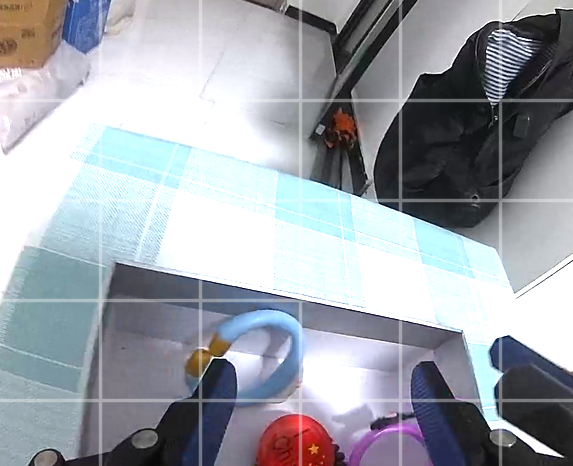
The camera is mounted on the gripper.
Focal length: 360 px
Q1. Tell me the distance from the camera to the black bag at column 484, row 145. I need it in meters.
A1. 0.456 m.

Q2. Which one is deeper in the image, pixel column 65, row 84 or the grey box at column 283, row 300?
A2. Pixel column 65, row 84.

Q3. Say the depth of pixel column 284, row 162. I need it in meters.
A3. 1.044 m.

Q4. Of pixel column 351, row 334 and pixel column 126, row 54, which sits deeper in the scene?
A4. Pixel column 126, row 54.

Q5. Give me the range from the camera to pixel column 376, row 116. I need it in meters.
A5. 1.130 m.

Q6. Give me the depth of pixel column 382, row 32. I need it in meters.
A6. 0.840 m.

